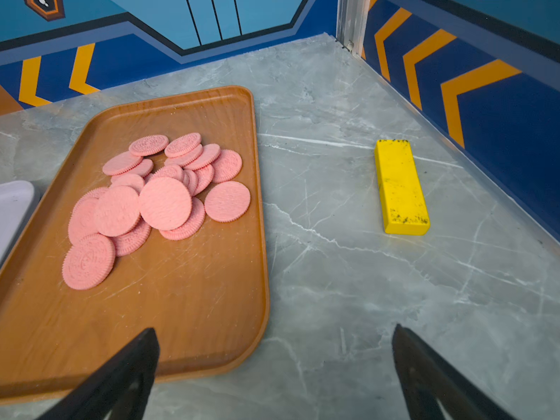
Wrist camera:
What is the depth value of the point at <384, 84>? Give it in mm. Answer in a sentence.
The camera sees the point at <384, 84> at a depth of 316 mm.
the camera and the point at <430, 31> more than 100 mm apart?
yes
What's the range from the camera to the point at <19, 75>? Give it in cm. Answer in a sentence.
In camera coordinates, the point at <19, 75> has a depth of 36.8 cm.
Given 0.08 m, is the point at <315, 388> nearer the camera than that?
no
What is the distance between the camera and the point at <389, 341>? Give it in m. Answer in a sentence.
The point at <389, 341> is at a depth of 0.156 m.
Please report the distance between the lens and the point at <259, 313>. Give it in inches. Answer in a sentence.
Looking through the camera, the point at <259, 313> is about 6.6 in away.
